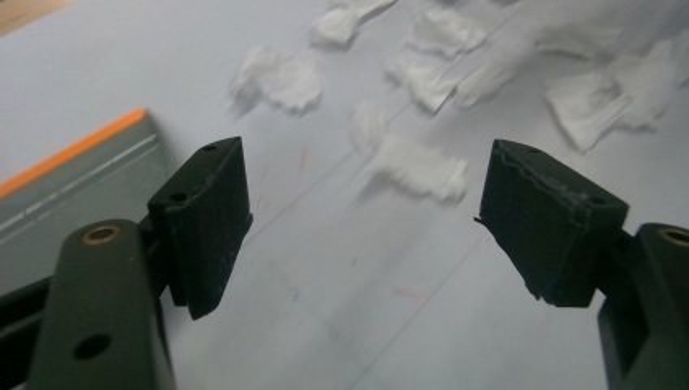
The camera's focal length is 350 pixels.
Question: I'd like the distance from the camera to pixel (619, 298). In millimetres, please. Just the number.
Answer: 70

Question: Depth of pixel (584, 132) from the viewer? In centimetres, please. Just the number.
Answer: 21.8

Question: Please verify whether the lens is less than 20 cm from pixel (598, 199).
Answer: yes

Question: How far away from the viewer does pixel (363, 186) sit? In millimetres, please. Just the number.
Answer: 216

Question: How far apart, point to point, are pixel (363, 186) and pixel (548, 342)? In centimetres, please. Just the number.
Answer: 12.5

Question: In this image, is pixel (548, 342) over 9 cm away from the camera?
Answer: yes

